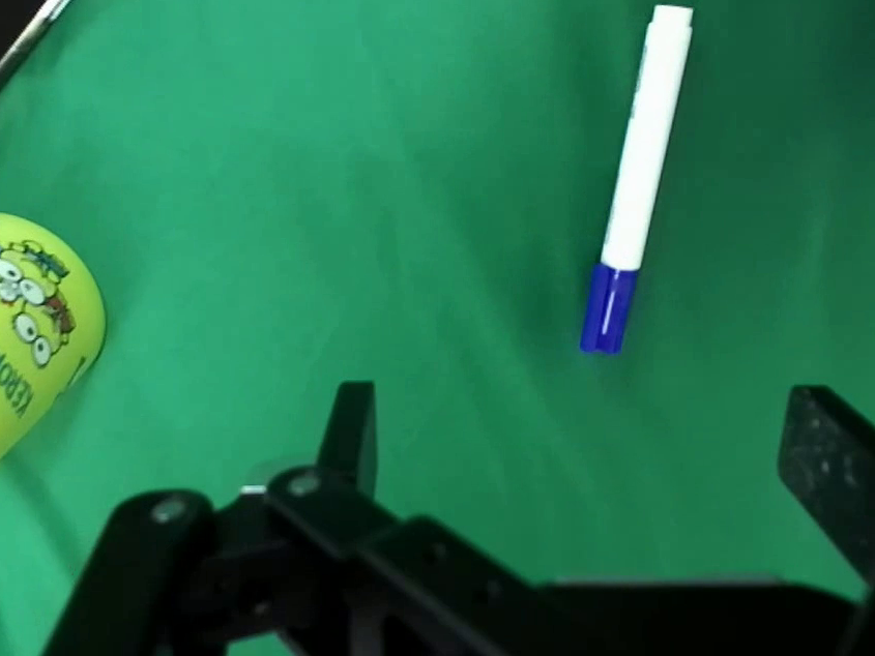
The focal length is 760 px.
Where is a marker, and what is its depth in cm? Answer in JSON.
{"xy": [670, 25], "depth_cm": 26.5}
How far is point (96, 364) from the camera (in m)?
0.341
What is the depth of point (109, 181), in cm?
30.6
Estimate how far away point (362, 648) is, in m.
0.097
